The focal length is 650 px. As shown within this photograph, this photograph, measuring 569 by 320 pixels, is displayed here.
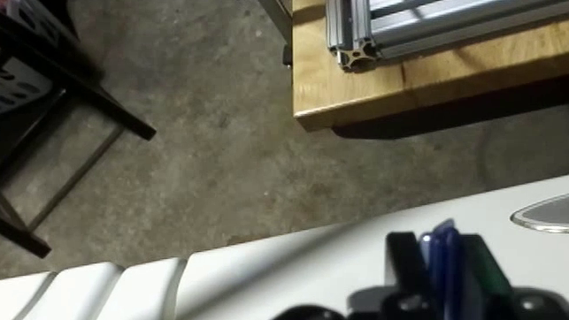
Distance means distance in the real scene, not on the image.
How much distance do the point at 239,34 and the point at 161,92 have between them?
0.293m

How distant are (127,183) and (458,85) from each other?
4.902 feet

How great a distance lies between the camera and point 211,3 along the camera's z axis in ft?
6.774

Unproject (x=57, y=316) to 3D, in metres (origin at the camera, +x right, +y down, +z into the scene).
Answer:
(-0.171, 0.119, 0.495)

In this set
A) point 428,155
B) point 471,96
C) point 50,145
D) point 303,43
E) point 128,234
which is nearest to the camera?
point 471,96

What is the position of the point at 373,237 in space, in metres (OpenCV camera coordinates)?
(0.059, 0.051, 0.424)

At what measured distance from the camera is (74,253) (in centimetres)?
187.1

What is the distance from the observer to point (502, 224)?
38.4 centimetres

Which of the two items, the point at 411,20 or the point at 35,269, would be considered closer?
the point at 411,20

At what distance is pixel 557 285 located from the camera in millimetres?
326

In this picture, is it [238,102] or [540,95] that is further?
[238,102]

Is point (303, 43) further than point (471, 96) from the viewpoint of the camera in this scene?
Yes

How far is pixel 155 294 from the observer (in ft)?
1.554

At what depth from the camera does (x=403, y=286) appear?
13.8cm

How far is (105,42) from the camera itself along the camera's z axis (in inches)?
87.50

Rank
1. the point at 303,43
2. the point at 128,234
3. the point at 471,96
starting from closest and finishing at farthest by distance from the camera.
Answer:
1. the point at 471,96
2. the point at 303,43
3. the point at 128,234

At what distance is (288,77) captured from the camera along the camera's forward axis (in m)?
1.775

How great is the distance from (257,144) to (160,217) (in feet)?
1.090

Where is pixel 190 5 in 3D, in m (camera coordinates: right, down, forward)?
(-0.293, -0.485, 2.112)

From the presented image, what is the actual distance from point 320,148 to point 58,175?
91.0 cm

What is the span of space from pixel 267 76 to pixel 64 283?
4.392ft

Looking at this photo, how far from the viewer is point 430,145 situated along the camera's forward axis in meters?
1.455

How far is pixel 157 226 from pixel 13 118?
84.5 cm
